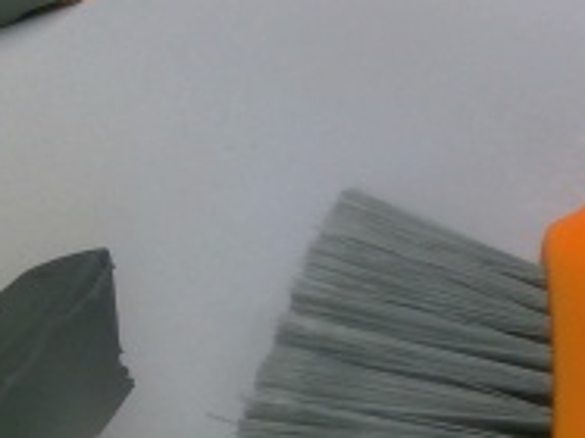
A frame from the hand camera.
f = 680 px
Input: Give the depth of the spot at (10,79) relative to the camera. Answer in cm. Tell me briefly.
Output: From the viewpoint of this photo, the spot at (10,79) is 29.9cm away.
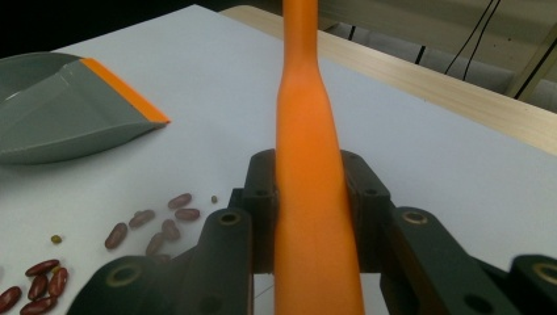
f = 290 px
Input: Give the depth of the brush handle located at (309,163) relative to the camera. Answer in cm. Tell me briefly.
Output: From the viewpoint of this photo, the brush handle located at (309,163) is 8.1cm away.
